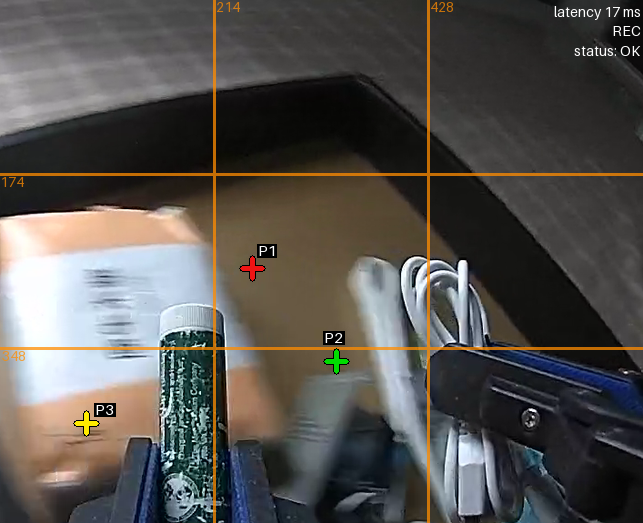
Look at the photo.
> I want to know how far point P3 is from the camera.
0.150 meters.
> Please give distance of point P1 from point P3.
0.144 meters.
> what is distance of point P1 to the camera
0.283 meters.
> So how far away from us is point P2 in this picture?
0.266 meters.
